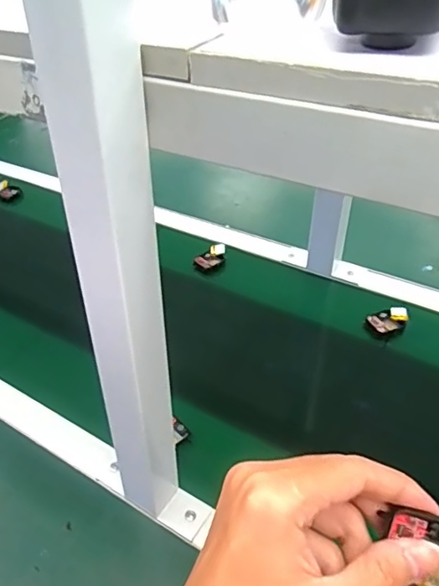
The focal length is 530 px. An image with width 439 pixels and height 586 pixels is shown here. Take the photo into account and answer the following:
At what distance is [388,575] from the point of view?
0.802 ft

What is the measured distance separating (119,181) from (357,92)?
0.130 m

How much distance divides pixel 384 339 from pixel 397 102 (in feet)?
1.687

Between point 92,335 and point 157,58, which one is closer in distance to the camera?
point 157,58

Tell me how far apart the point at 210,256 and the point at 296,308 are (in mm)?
153

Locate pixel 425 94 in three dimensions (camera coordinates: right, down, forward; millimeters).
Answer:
(81, -80, 222)

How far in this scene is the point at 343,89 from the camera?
0.782 ft

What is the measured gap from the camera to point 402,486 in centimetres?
26.2

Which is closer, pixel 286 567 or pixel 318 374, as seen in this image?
pixel 286 567

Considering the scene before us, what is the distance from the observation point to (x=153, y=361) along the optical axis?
0.396m

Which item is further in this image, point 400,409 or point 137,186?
point 400,409

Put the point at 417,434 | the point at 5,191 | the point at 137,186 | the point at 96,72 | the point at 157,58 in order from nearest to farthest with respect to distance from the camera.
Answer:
the point at 96,72 → the point at 157,58 → the point at 137,186 → the point at 417,434 → the point at 5,191

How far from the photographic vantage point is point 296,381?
950 millimetres

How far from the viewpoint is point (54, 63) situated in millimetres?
262

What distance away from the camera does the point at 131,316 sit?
351mm

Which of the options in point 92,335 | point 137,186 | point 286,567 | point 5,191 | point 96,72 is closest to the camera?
point 286,567

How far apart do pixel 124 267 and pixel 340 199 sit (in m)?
0.468

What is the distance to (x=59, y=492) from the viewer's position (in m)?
0.548

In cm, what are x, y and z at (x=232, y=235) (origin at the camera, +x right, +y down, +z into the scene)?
(1.6, -9.0, 84.1)

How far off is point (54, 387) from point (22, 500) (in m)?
0.218

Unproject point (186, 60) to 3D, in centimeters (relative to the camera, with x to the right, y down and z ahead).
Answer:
(-1.8, -11.7, 26.6)

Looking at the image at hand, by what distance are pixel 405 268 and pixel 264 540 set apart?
0.766 metres

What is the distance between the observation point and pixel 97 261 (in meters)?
0.349
